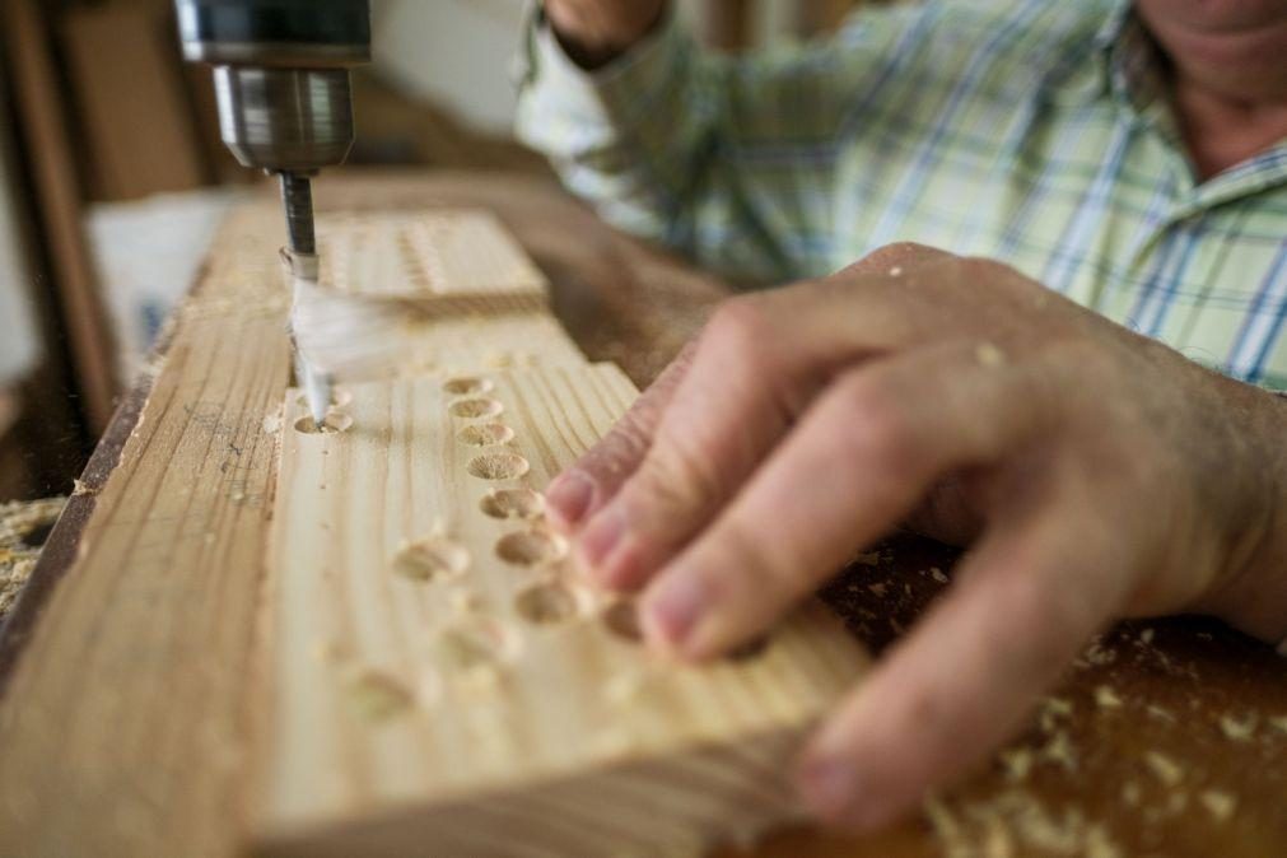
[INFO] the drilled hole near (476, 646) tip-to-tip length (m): 0.015
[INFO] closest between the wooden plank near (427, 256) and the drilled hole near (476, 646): drilled hole
